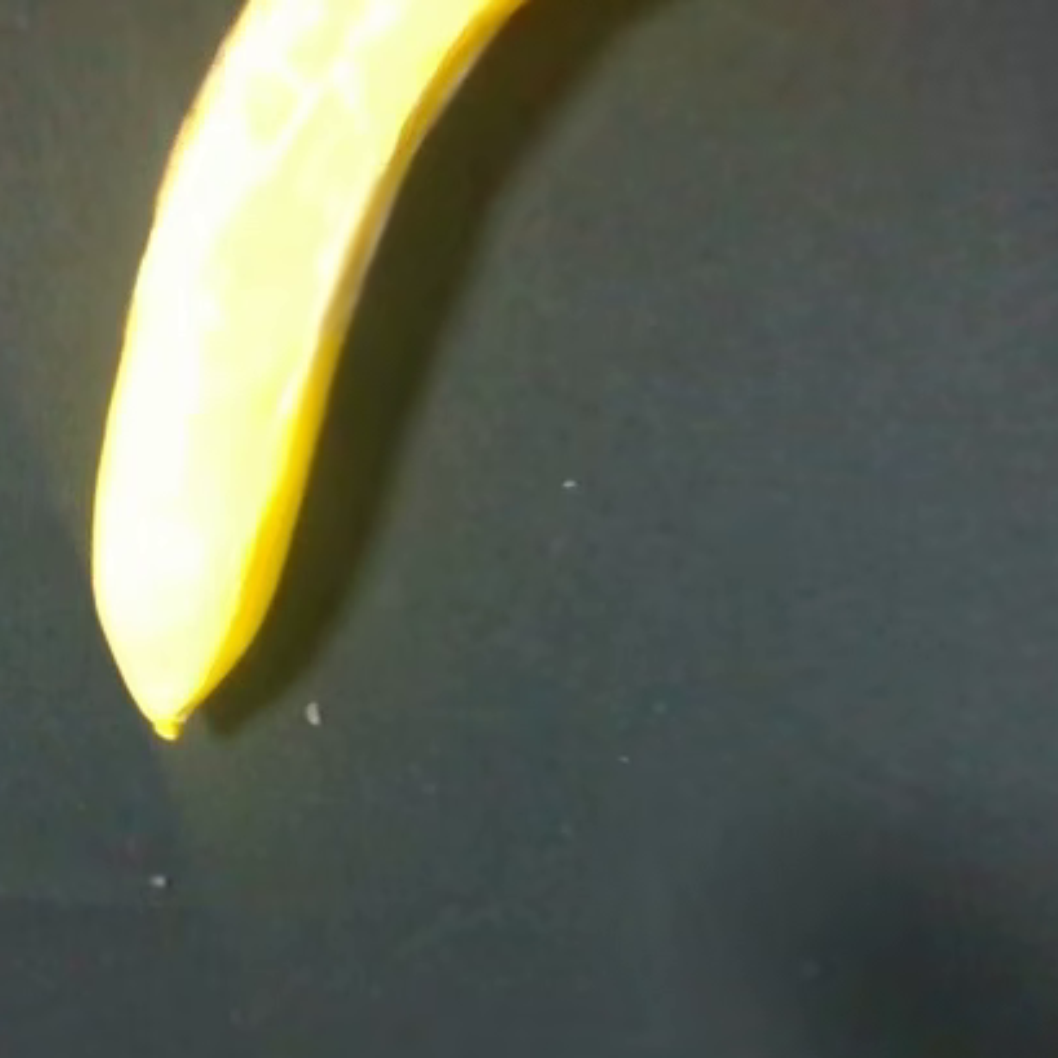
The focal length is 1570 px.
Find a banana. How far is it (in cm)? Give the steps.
Location: (319, 102)
Opposite edges: (138, 282), (333, 365)
Size in the image = √((333 - 138)² + (365 - 282)²) = 212 px
Physical size ≈ 3.3 cm
Depth = focal length × physical size / size in the image = 1570 × 3.3 / 212 = 24.4 cm
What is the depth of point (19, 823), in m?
0.285
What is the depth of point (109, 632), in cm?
26.1
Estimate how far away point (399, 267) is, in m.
0.273
